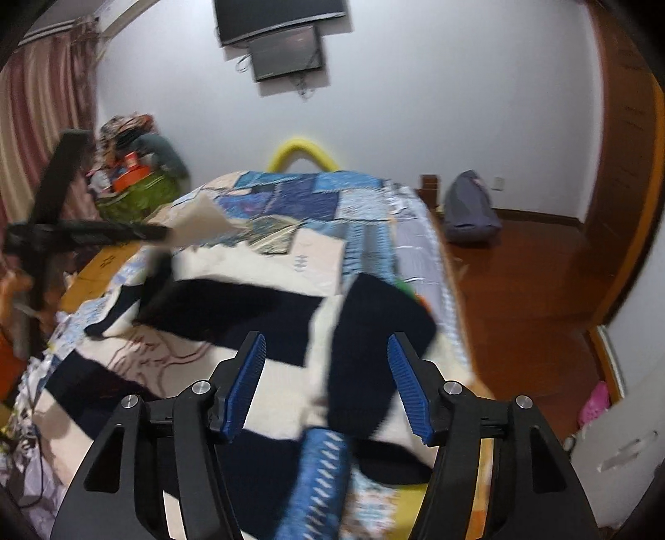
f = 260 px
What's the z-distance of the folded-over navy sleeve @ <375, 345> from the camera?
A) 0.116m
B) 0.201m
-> B
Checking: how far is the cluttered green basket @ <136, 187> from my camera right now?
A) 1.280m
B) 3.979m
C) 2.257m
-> A
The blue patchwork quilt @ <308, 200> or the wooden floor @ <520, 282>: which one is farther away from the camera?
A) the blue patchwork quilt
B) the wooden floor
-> B
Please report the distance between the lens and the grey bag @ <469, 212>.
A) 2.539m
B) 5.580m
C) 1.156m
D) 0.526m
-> C
